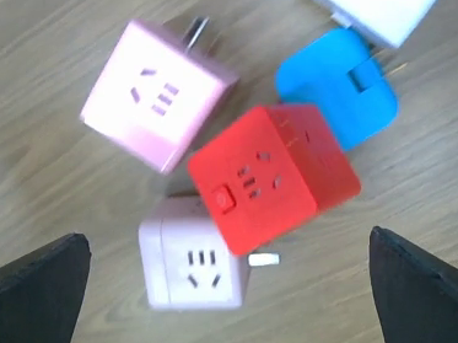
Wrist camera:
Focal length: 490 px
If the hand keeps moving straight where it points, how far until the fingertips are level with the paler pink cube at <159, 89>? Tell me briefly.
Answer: 11.4 cm more.
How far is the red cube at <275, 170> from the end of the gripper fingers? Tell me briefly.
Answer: roughly 8.8 cm
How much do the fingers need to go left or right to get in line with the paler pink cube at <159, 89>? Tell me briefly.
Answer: About 3.8 cm to the left, I think.
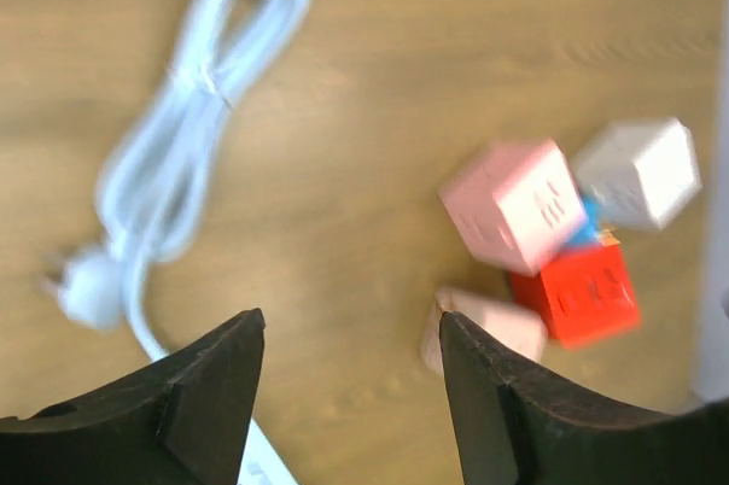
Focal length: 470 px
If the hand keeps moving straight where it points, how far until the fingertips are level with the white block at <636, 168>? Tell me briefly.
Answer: 18.2 cm more.
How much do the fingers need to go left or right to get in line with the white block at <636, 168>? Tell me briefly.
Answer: About 19.5 cm to the right, I think.
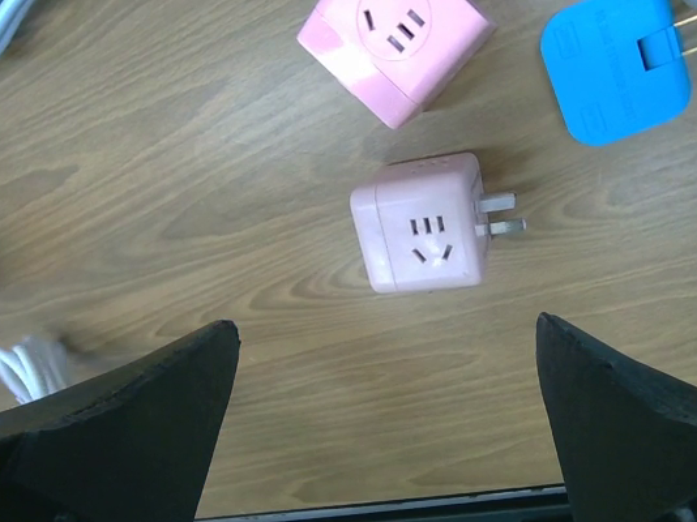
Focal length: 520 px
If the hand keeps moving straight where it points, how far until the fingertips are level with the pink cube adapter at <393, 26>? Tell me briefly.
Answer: 12.4 cm more.
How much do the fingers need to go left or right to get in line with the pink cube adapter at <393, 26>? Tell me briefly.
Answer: About 0.2 cm to the right, I think.
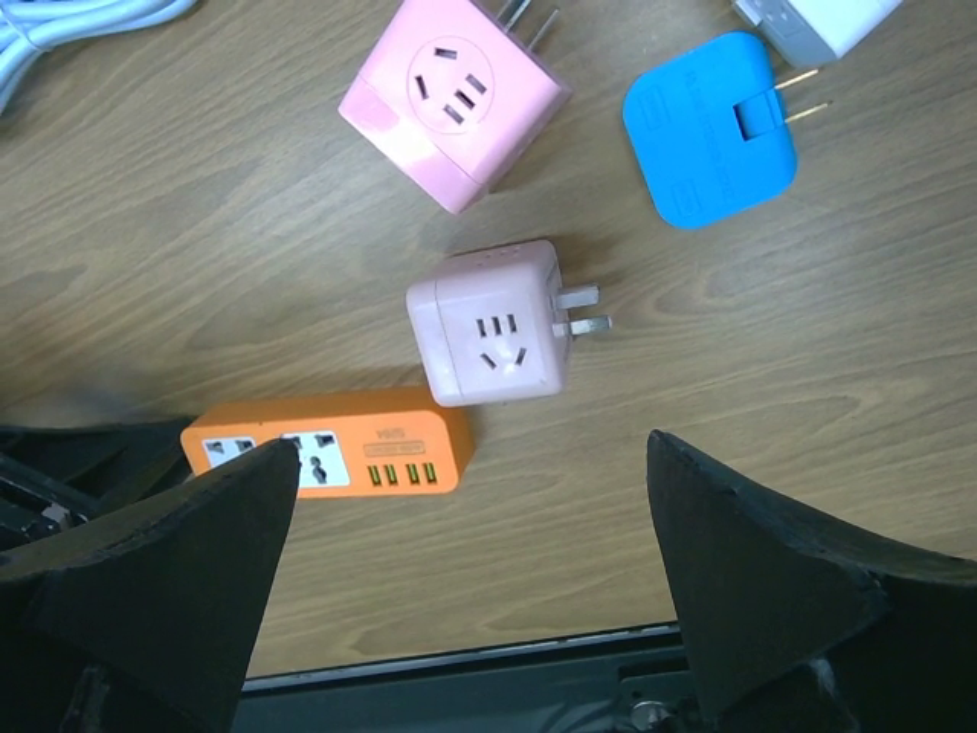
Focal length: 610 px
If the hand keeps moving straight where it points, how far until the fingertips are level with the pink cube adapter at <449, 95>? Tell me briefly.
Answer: 12.4 cm more.
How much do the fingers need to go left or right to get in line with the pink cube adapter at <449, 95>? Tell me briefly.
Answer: About 0.8 cm to the left, I think.
